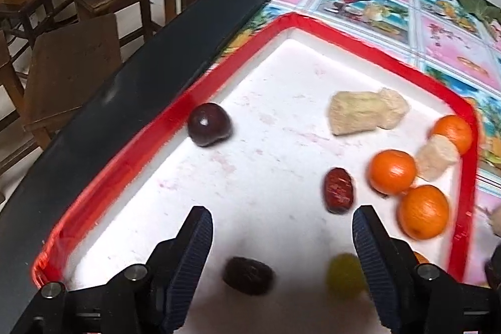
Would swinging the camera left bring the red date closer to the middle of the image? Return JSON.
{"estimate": "no"}
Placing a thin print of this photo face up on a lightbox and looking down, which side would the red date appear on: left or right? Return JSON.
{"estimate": "right"}
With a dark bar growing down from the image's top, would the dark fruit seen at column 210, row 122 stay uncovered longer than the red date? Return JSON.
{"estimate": "no"}
